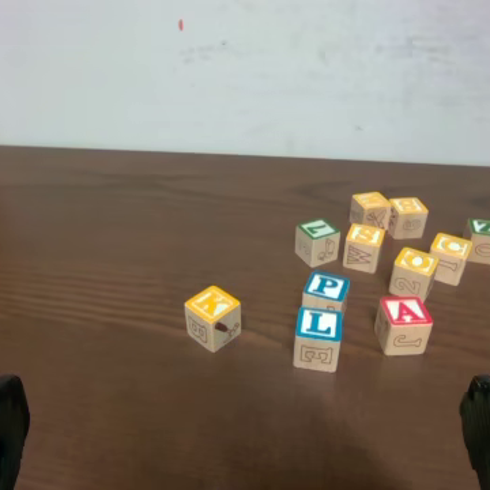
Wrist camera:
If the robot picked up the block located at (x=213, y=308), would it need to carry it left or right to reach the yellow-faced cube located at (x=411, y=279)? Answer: right
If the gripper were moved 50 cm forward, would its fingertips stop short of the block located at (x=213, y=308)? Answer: no
